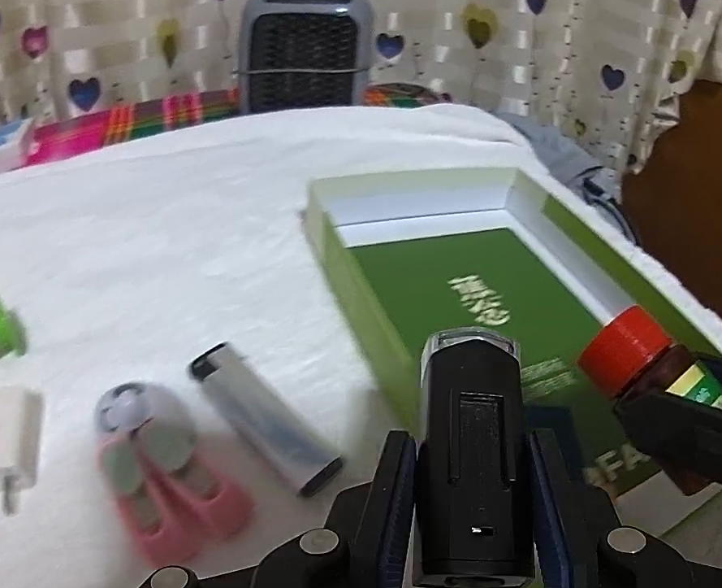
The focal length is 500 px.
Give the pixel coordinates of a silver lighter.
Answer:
[264,418]

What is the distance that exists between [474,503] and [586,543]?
3.1 cm

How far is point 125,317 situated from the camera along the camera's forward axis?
24.1 centimetres

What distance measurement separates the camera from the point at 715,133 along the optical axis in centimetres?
75.3

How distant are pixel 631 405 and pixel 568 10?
0.909 metres

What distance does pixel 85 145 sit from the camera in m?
0.429

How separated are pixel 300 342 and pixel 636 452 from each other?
0.531ft

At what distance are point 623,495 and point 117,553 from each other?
0.200m

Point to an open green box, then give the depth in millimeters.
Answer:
[409,182], 303 millimeters

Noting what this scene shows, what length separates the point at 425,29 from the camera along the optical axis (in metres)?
0.726

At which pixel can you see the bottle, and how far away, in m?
[629, 346], 0.124 m

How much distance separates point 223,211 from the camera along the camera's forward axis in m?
0.313

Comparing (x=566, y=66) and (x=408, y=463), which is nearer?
(x=408, y=463)

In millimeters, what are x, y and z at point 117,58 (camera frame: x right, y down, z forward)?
(-346, -314, 570)

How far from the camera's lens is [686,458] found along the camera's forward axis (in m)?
0.097

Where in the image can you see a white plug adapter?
[2, 442]

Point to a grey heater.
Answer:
[297, 48]

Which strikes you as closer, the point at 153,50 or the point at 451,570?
the point at 451,570

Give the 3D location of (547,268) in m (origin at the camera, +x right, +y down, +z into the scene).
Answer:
(0.113, -0.016, 0.288)

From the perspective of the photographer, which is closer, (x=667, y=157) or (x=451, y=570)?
(x=451, y=570)

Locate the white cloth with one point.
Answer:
(141, 218)

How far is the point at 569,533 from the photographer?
7.2 cm

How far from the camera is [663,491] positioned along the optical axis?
171 millimetres
